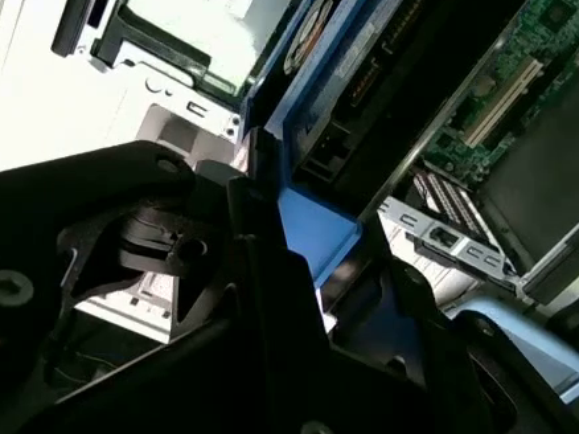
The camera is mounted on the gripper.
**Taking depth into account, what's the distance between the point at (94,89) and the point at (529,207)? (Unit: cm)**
Straight line: 38 cm.

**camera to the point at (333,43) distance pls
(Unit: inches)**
Depth: 6 in.

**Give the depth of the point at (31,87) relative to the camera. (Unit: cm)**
46 cm, roughly.

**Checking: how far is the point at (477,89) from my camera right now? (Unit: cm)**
Its depth is about 45 cm.

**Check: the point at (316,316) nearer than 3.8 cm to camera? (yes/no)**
no

